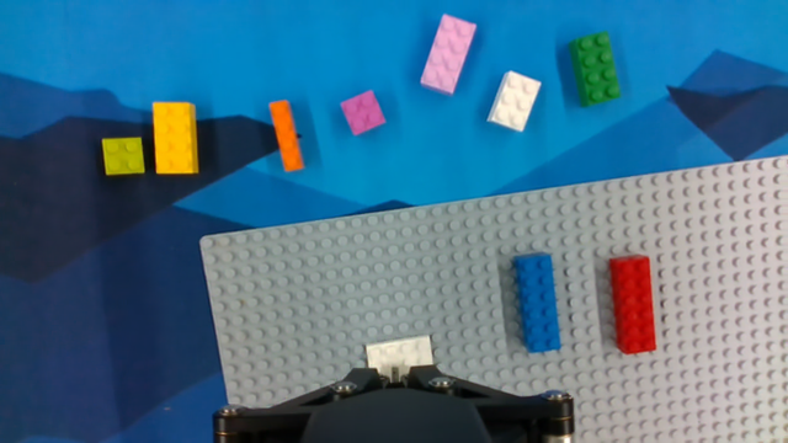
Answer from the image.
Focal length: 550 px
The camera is 27.6 cm above the table.
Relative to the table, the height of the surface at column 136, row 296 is 0.0 cm.
